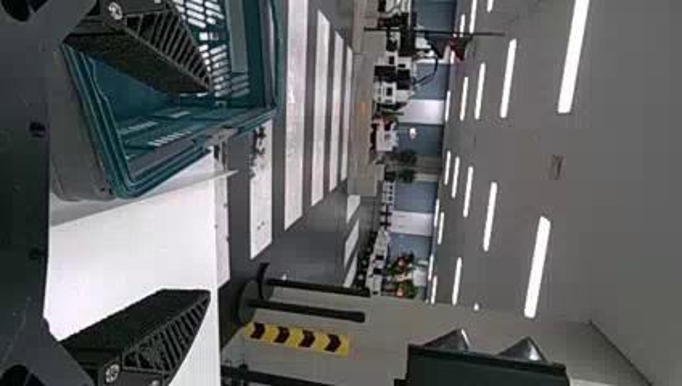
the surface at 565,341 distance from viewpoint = 256 cm
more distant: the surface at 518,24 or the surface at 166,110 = the surface at 518,24
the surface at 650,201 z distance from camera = 228 cm
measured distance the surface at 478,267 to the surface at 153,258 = 705 cm
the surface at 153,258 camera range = 48 cm
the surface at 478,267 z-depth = 674 cm
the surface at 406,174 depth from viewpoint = 1257 cm
